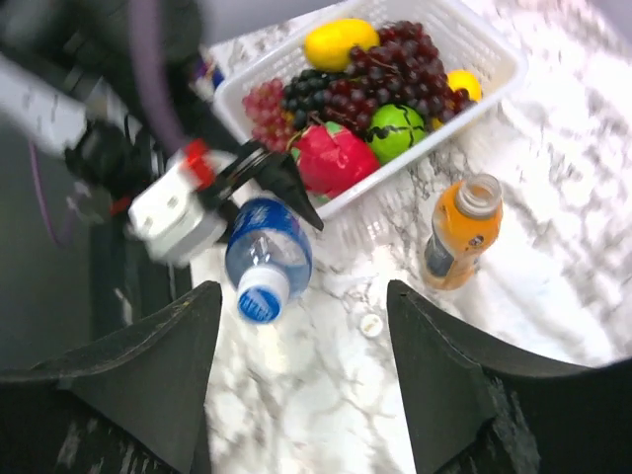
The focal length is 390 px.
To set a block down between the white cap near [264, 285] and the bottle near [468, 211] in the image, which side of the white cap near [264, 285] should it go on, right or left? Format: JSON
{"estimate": "right"}
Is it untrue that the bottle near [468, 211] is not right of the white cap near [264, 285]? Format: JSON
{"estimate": "yes"}
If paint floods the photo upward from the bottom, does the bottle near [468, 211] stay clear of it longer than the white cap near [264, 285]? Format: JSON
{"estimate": "yes"}
